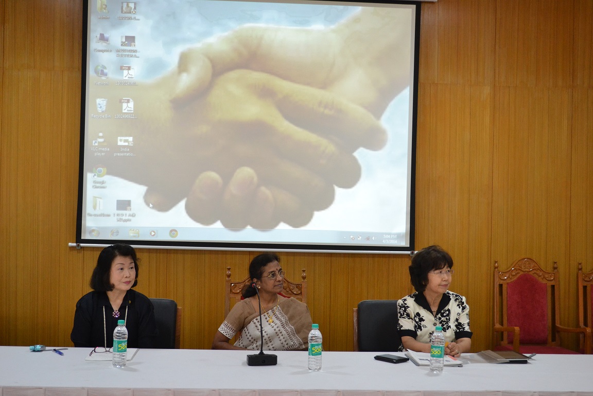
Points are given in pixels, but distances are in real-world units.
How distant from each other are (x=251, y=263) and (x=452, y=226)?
78.6 inches

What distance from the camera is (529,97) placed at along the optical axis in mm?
4285

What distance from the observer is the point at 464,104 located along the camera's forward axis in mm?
4258

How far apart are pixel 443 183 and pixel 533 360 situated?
1971 millimetres

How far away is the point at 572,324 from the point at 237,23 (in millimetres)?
3696

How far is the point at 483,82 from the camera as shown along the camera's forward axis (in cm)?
426

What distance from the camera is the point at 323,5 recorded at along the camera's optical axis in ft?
13.4

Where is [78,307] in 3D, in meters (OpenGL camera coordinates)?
(-1.14, -0.57, -2.68)

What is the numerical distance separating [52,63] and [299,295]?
8.75ft

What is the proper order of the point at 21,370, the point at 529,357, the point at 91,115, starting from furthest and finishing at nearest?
1. the point at 91,115
2. the point at 529,357
3. the point at 21,370

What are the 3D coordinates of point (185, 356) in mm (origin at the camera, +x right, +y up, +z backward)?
(-523, -740, -2404)

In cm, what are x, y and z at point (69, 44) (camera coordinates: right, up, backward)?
(-180, 121, -407)

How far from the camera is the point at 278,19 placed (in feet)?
13.3

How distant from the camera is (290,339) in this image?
292 centimetres

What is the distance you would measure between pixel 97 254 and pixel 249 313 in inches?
67.7

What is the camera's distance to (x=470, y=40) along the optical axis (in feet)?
13.9

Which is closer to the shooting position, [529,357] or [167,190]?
[529,357]

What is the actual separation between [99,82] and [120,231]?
1.17 metres

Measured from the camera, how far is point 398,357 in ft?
7.80

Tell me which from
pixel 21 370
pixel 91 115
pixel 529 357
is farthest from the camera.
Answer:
pixel 91 115

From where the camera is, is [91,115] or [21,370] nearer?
[21,370]

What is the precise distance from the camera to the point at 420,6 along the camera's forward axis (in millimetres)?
4152
